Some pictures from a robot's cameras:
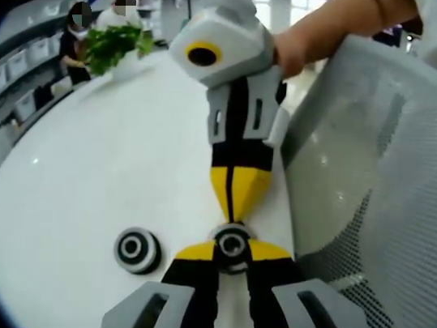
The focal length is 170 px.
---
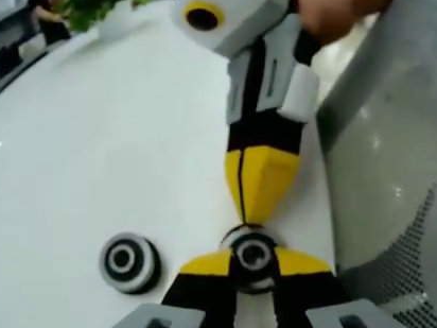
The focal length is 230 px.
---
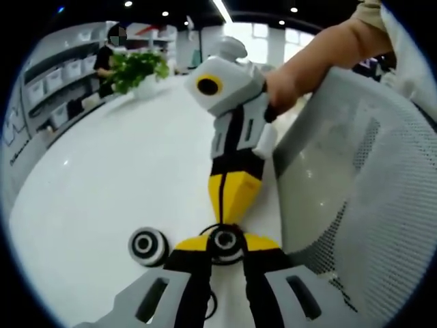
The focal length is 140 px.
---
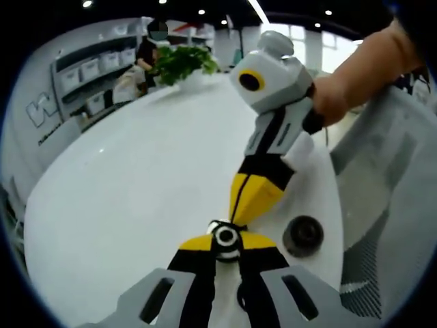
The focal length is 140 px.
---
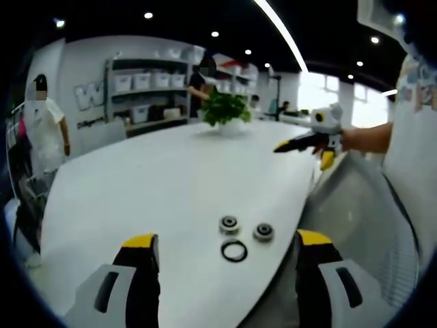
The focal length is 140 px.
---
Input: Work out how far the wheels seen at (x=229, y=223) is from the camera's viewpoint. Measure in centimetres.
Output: roughly 27.7 centimeters
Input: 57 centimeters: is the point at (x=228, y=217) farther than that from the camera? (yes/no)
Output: no
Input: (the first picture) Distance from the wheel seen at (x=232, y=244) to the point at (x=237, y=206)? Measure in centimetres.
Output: roughly 3.1 centimeters
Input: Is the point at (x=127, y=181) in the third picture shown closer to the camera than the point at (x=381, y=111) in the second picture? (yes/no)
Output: no
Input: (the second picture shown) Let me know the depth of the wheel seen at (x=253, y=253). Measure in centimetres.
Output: roughly 12.7 centimeters
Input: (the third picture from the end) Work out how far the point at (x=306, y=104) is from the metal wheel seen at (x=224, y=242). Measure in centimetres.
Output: roughly 24.0 centimeters
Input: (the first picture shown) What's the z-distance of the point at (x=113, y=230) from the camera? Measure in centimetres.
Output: roughly 15.1 centimeters
